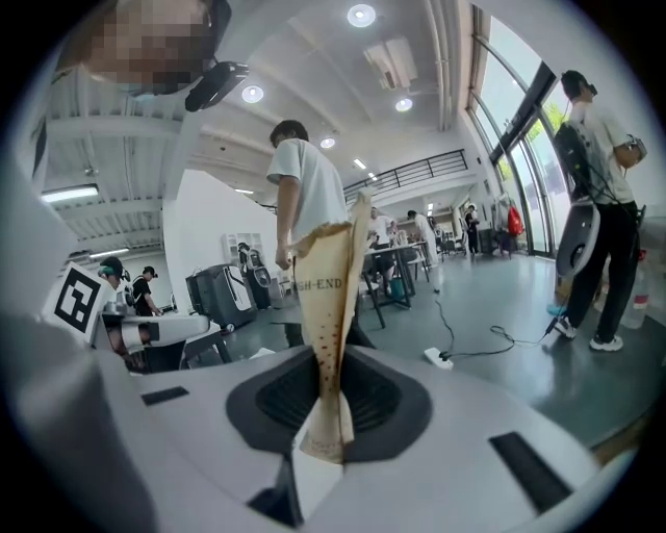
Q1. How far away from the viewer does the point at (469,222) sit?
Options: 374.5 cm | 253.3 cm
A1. 374.5 cm

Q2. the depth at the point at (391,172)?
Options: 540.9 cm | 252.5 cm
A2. 540.9 cm

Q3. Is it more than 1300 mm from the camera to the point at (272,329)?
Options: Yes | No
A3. Yes

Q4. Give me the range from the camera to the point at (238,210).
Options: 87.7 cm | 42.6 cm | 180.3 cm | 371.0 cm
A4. 371.0 cm

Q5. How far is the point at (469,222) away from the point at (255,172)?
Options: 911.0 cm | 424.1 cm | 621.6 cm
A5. 911.0 cm

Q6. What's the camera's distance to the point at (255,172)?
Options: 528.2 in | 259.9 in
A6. 259.9 in

